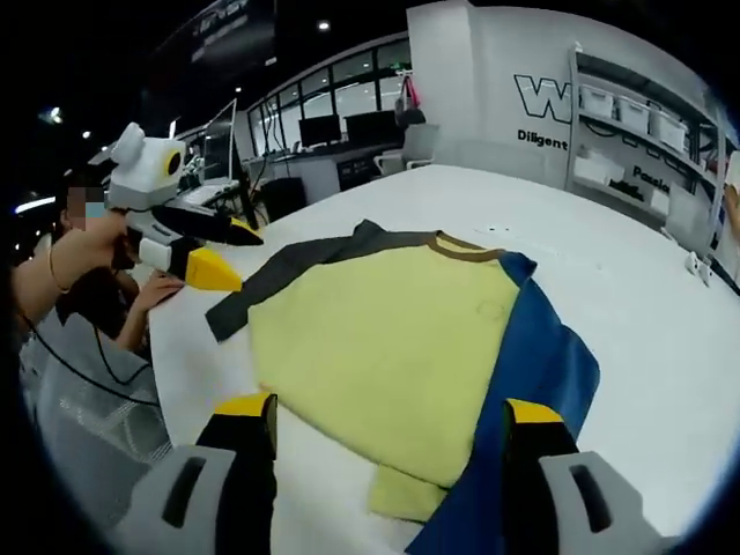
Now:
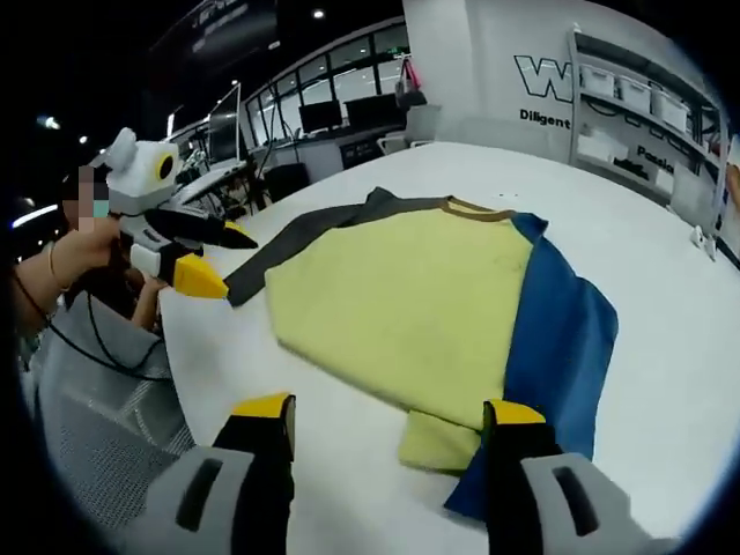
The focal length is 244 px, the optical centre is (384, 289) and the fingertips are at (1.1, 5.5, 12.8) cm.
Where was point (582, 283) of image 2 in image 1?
[566, 333]
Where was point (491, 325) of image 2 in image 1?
[467, 380]
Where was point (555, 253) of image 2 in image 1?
[541, 299]
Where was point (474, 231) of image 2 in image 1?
[461, 272]
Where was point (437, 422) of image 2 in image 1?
[402, 477]
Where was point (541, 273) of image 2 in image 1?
[525, 322]
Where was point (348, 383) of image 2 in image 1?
[322, 430]
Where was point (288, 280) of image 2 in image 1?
[271, 318]
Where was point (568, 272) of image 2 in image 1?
[553, 320]
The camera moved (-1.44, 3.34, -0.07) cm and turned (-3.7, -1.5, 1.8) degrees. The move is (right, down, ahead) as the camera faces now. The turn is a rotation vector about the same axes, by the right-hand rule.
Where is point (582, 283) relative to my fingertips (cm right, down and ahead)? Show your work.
Same point in image 1: (566, 333)
Lens distortion: too large to triangulate
Depth by eye ≈ 20.1 cm
Right of the camera ≈ 21.4 cm
Down from the camera ≈ -0.6 cm
Offset = (right, down, depth) − fingertips = (21.4, -0.6, 20.1) − (1.1, 5.5, 12.8) = (20.3, -6.1, 7.3) cm
Between the fingers? no
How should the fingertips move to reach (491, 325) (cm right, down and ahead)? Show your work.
Same point in image 1: (467, 380)
Lens distortion: too large to triangulate
Depth by eye ≈ 20.0 cm
Right of the camera ≈ 9.5 cm
Down from the camera ≈ 3.2 cm
Offset = (right, down, depth) − fingertips = (9.5, 3.2, 20.0) − (1.1, 5.5, 12.8) = (8.4, -2.3, 7.2) cm
Between the fingers? no
